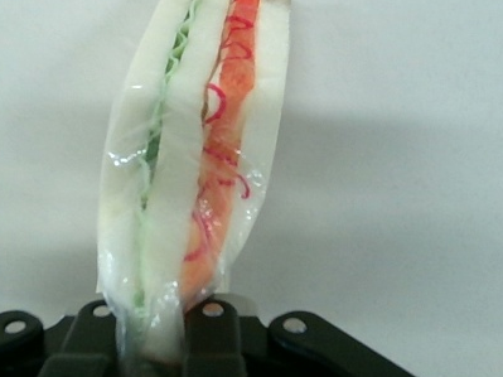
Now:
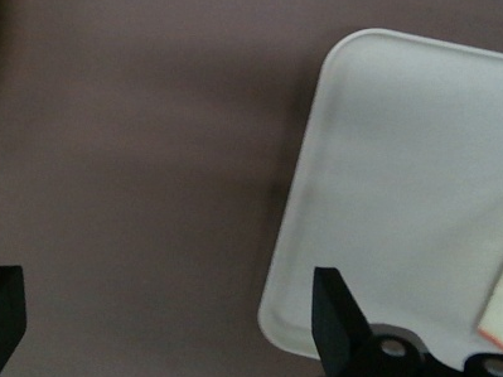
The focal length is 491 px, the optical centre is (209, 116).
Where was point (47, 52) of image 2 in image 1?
out of view
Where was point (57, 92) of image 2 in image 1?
out of view
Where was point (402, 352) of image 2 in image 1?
on the gripper
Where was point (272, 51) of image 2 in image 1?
out of view
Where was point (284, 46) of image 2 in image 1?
out of view
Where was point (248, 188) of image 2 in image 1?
out of view
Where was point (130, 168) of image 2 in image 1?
out of view
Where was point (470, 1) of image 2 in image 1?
out of view
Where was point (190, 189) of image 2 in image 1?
out of view
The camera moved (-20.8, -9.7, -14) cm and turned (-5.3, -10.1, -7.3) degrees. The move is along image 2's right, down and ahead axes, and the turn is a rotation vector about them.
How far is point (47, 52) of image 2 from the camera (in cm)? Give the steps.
Same point in image 1: out of view, so can't triangulate
Estimated depth ≈ 36.4 cm
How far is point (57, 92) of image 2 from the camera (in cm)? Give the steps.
Same point in image 1: out of view, so can't triangulate
Estimated depth ≈ 37.2 cm
